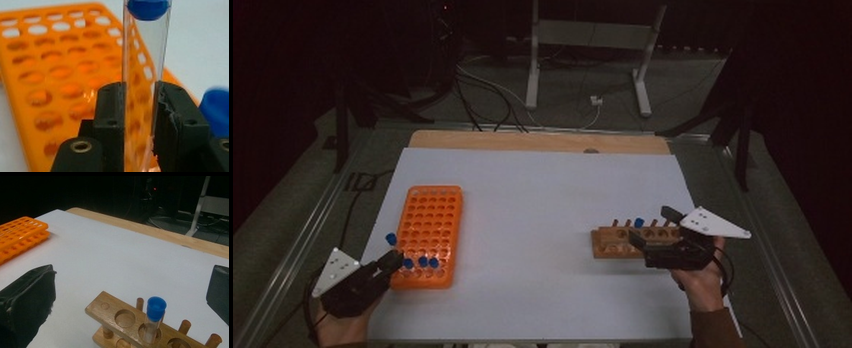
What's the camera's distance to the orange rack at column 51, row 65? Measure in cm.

Roughly 21.1 cm.

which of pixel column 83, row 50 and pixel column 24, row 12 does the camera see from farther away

Pixel column 24, row 12.

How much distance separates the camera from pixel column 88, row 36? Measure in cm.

Roughly 25.7 cm.

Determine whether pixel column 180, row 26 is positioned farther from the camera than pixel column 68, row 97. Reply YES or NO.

YES.

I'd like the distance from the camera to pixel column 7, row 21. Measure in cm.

Roughly 26.0 cm.

